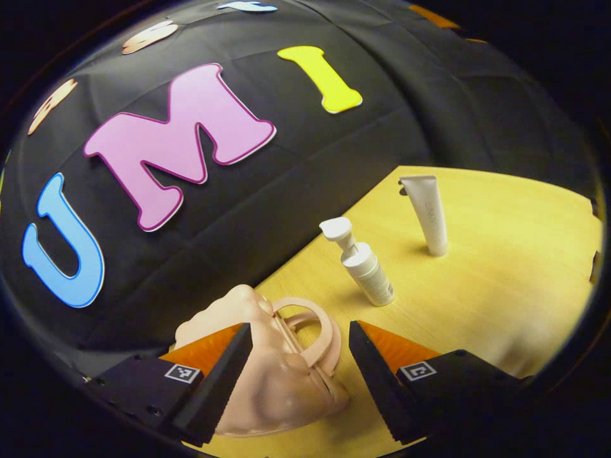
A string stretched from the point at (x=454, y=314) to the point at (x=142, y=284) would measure 64.2 centimeters.
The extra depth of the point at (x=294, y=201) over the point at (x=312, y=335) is 20.2 centimeters.
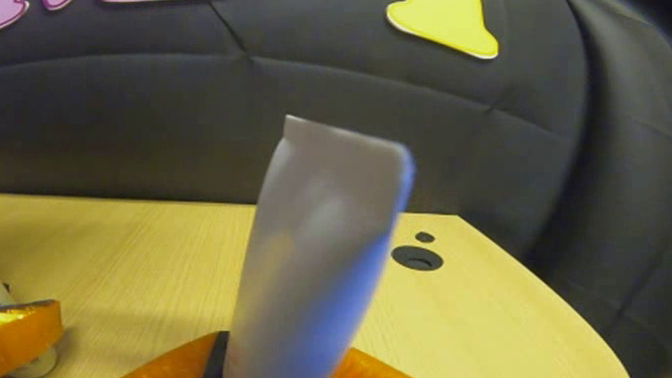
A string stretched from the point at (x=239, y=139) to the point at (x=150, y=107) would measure 13.1 centimeters.
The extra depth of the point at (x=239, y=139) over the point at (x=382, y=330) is 16.5 centimeters.
